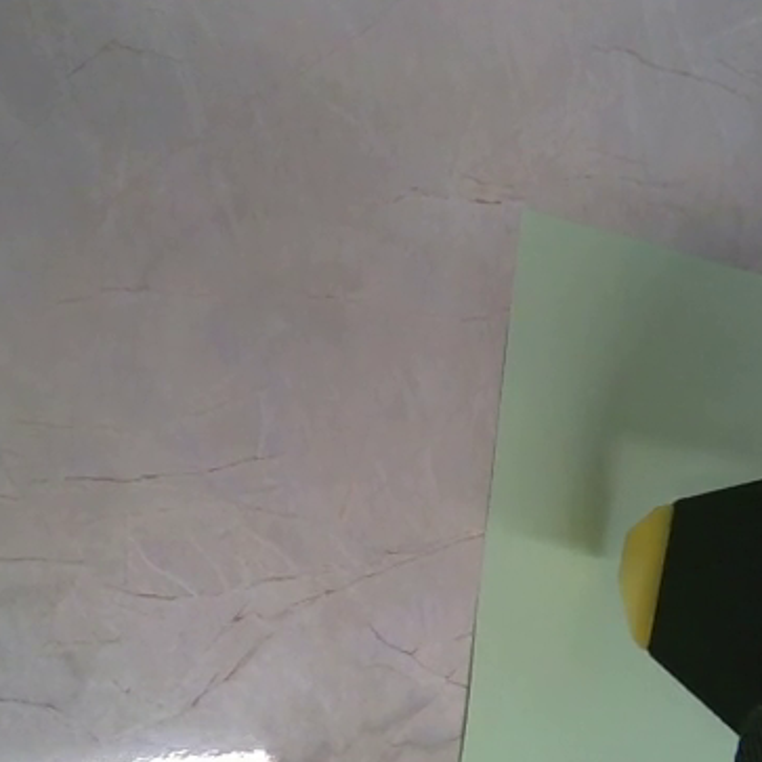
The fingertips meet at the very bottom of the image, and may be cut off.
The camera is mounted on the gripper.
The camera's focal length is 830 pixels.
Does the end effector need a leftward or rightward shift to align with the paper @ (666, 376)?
right
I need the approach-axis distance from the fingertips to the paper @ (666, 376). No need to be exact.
16 cm
